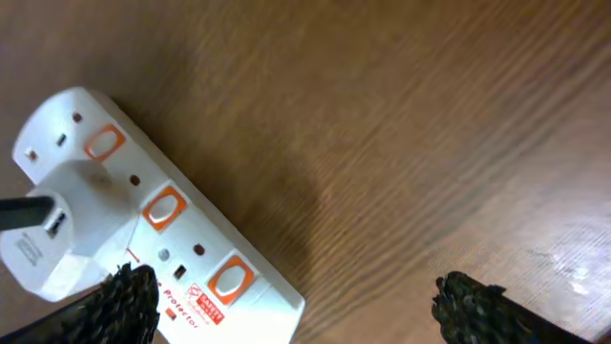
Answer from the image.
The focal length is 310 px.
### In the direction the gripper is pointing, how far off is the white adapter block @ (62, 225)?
2 inches

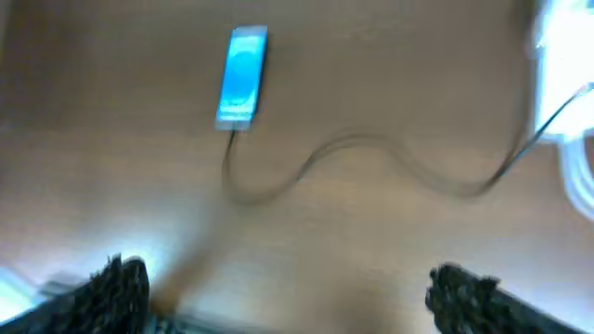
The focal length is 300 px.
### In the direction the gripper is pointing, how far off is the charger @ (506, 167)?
11 inches

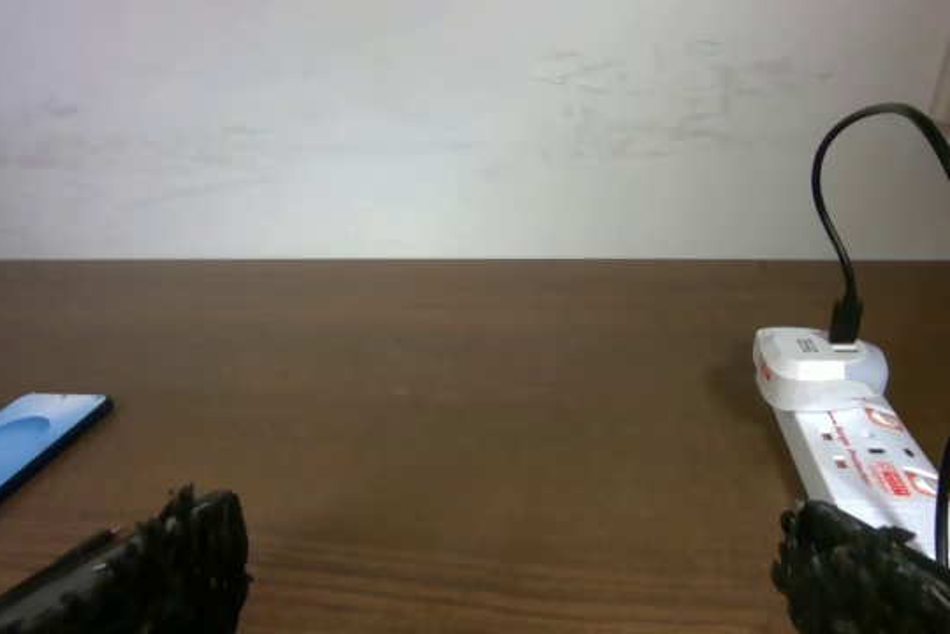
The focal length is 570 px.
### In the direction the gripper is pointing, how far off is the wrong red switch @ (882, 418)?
8 inches

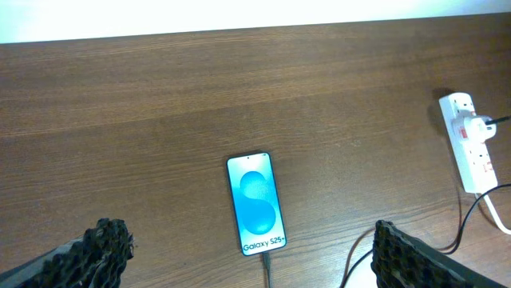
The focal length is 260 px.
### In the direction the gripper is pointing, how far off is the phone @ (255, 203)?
11 inches

